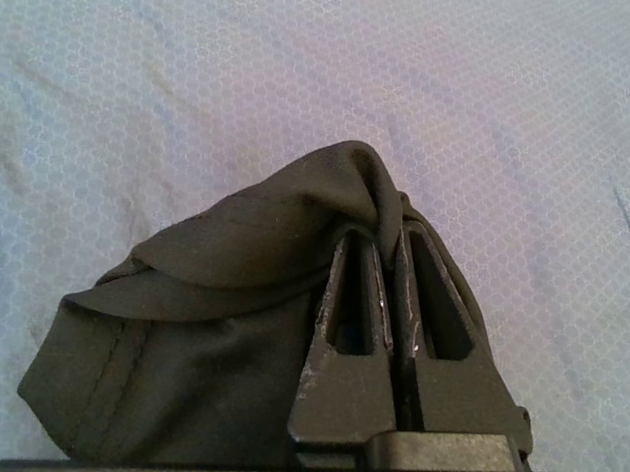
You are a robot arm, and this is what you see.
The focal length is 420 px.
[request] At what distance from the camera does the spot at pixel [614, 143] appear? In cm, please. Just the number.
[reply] 29
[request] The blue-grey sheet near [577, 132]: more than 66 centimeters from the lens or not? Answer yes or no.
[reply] no
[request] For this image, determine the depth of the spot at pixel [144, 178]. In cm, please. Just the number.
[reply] 23
